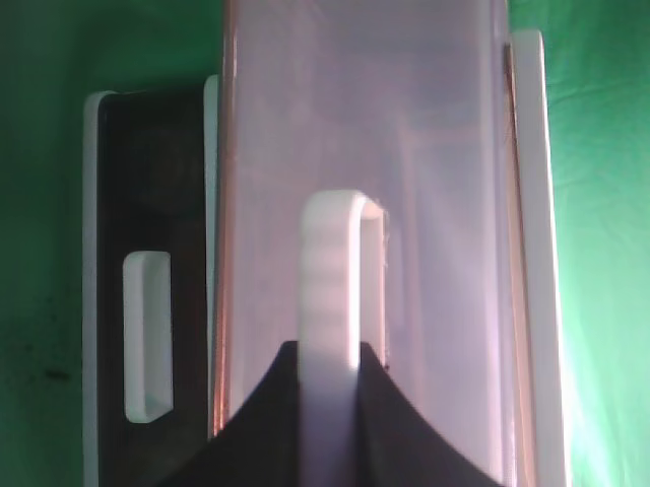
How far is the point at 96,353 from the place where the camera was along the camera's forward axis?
0.29m

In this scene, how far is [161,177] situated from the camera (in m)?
0.30

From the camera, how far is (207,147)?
0.963ft

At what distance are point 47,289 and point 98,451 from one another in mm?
99

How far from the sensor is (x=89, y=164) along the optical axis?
0.30 m

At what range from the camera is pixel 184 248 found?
0.29 meters

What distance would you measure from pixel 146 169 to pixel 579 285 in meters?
0.34

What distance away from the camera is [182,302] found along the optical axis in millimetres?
286

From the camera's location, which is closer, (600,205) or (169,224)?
(169,224)

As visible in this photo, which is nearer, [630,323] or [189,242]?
[189,242]

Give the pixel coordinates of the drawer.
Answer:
[407,131]

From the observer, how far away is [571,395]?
1.339ft

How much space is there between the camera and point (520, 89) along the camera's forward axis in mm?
243

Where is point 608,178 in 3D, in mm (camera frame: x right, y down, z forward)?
(232, -39, 414)

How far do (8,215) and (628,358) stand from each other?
1.492ft

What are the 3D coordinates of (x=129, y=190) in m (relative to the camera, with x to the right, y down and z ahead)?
(-0.119, -0.021, 0.301)

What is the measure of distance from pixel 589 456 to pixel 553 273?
0.25 meters
